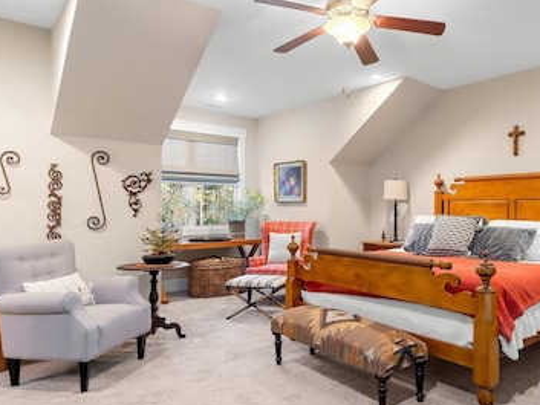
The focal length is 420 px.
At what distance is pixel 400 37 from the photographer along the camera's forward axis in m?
3.62

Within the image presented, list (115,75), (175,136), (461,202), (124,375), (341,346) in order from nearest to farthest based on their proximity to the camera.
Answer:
(341,346), (124,375), (115,75), (461,202), (175,136)

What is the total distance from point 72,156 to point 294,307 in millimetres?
2400

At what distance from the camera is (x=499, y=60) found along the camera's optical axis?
387 centimetres

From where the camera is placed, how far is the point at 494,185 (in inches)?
168

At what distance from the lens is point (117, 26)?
338 cm

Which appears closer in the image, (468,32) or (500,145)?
(468,32)

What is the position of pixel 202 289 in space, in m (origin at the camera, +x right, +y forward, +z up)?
(-0.81, 5.78, -1.14)

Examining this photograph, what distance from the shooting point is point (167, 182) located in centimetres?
648

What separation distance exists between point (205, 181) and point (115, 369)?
374cm

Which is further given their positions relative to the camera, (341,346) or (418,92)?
(418,92)

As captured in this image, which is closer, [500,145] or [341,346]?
[341,346]

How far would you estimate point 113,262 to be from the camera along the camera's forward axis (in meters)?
4.40

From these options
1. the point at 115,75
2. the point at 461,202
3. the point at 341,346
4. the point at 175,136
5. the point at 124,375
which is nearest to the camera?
the point at 341,346

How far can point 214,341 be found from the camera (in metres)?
3.89

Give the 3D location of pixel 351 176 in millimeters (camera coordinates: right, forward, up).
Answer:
(1172, 5879, 360)

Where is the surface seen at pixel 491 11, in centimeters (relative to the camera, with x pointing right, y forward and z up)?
(167, 296, 144)

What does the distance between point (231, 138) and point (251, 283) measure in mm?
3008

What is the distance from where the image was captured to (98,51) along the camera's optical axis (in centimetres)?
355

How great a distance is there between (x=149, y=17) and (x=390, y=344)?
2.83 meters

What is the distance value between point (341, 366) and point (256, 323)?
4.90ft

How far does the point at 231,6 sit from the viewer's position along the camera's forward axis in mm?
3308

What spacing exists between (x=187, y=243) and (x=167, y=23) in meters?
2.91
